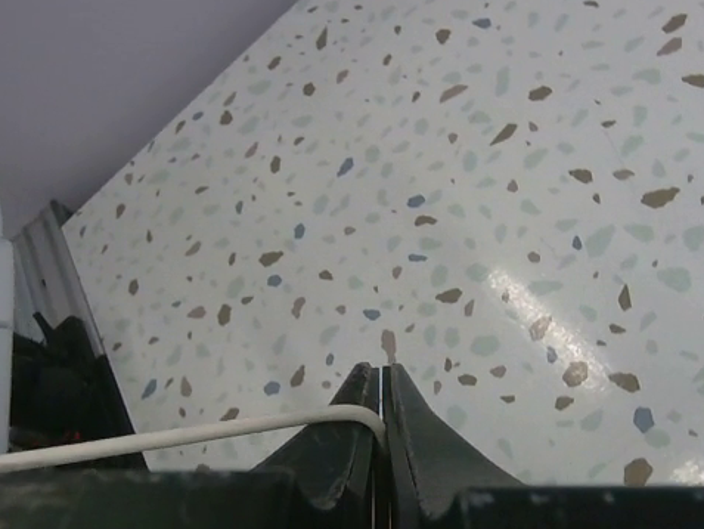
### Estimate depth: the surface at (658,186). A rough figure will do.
Around 399 mm.

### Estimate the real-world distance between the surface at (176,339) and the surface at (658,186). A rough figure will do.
Around 431 mm.

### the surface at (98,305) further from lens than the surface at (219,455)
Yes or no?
Yes.

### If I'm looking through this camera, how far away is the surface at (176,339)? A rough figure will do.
Around 556 mm.

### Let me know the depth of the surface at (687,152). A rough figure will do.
Around 400 mm.

